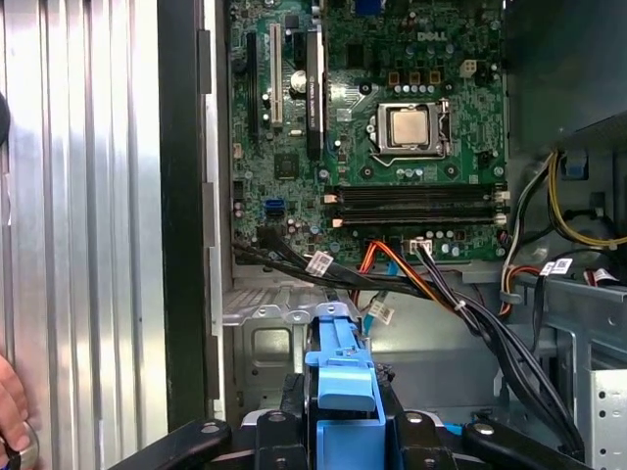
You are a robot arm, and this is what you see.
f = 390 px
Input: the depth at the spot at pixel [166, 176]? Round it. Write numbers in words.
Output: Eighteen centimetres
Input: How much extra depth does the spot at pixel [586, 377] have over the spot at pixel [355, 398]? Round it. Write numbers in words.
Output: Nine centimetres
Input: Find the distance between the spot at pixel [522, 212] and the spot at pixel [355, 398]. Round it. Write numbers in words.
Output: Thirty centimetres
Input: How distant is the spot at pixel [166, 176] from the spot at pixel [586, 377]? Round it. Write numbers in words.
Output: Twenty-four centimetres
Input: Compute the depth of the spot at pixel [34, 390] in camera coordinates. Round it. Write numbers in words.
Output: Thirty-six centimetres
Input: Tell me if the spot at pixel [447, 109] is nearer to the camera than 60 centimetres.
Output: Yes
